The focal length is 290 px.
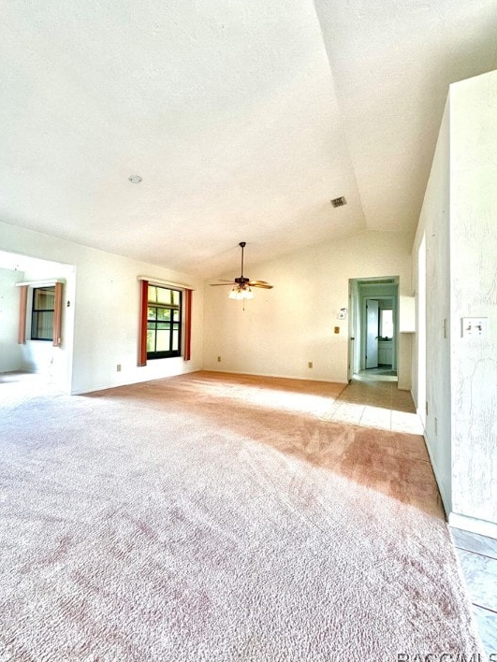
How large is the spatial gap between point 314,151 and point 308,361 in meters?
4.32

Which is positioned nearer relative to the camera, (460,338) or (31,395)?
(460,338)

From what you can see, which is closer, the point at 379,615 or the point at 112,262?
the point at 379,615

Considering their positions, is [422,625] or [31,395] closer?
[422,625]

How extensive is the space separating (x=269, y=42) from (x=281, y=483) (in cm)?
315

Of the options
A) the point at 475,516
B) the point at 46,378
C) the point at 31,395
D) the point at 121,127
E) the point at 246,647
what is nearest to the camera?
the point at 246,647

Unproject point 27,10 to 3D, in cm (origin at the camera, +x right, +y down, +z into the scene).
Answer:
(-134, -194, 169)

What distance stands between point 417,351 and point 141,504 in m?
4.09

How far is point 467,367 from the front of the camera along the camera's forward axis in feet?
5.61

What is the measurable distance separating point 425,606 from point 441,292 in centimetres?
179

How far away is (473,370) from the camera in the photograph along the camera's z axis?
1.70 metres

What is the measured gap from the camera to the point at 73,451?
268 centimetres

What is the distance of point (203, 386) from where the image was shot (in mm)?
5701

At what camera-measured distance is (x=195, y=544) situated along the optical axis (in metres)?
1.55

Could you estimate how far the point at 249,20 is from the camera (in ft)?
5.94

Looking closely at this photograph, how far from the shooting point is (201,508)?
187 cm

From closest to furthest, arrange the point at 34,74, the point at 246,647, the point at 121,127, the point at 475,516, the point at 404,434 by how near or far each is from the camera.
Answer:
the point at 246,647, the point at 475,516, the point at 34,74, the point at 121,127, the point at 404,434

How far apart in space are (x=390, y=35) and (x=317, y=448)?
326cm

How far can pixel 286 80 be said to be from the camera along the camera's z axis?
228 cm

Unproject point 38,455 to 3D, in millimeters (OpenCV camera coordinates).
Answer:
(-1825, 1084, 2567)

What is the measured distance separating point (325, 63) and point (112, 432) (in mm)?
3881

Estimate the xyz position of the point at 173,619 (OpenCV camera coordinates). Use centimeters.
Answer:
(-29, 110, 115)

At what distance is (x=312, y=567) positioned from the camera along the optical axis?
1.42 meters
